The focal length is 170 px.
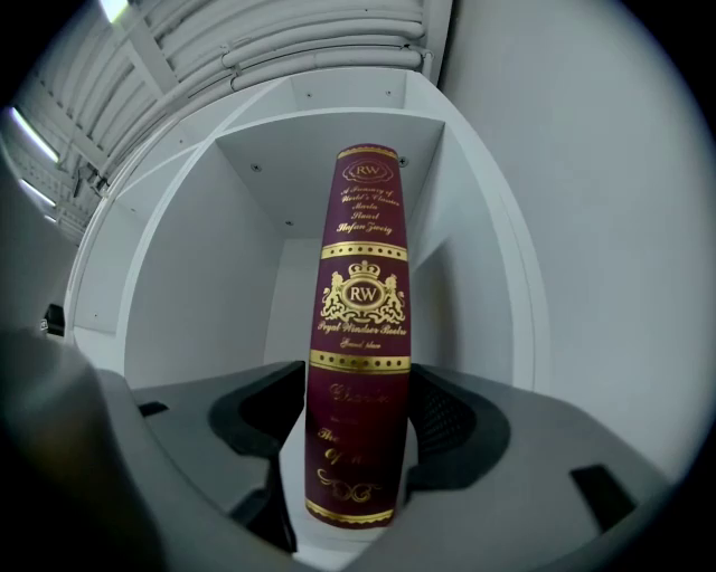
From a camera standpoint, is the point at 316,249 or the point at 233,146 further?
the point at 316,249

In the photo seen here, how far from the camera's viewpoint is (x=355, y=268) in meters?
0.073

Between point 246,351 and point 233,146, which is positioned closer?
point 233,146

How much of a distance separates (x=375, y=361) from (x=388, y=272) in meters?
0.039

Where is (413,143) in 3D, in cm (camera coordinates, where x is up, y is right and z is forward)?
(14.8, 5.7, 14.4)

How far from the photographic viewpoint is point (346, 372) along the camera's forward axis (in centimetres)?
6.6

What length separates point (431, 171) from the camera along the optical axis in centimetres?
16.3

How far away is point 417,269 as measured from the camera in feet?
0.693

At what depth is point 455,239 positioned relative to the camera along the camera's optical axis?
122 mm

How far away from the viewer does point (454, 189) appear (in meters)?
0.119

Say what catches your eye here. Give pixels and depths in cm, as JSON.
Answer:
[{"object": "book", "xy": [364, 334], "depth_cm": 7.1}]

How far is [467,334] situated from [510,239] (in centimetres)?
6.5

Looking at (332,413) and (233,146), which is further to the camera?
(233,146)

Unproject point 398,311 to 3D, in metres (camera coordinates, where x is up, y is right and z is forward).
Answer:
(-0.012, 0.017, 0.072)

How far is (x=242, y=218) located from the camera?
8.27 inches

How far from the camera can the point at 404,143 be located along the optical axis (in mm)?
145

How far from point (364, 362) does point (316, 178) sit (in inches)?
8.86

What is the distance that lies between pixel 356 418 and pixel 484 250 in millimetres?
111
